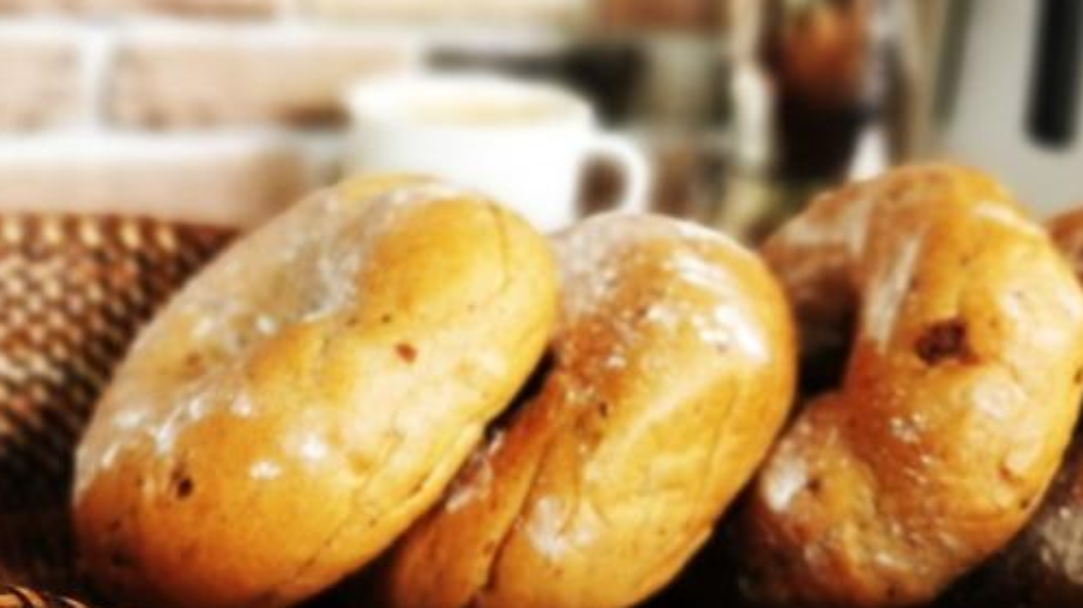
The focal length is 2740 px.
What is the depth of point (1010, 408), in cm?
66.2
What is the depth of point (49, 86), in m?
0.986
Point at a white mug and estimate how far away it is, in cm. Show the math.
Pixel: (491, 140)
Opposite edges: (345, 107), (648, 175)
Size in pixels = √((648 − 345)² + (175 − 107)²) = 311 px
Physical size ≈ 10.2 cm
Depth = focal length × physical size ÷ size in pixels = 2740 × 10.2 ÷ 311 = 89.9 cm
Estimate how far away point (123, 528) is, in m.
0.679
